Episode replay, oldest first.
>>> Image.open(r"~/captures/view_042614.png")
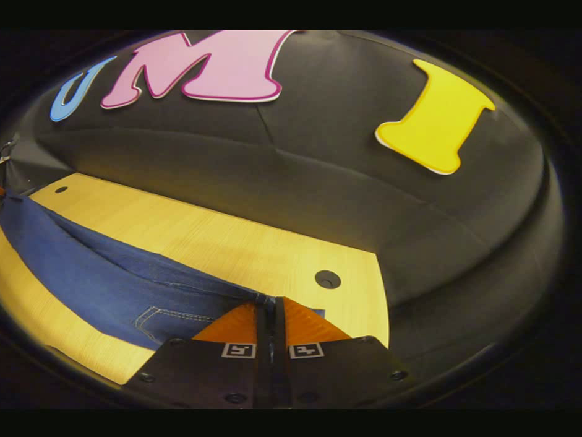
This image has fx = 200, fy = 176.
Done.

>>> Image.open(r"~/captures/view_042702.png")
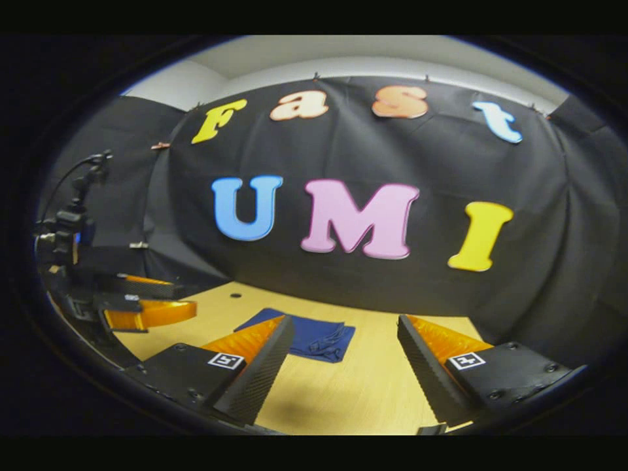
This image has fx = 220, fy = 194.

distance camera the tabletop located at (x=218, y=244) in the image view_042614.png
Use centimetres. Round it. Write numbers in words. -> Thirty-eight centimetres
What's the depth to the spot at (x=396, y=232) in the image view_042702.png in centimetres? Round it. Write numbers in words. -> Sixty centimetres
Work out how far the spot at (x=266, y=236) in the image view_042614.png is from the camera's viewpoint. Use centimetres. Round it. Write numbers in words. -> Forty-five centimetres
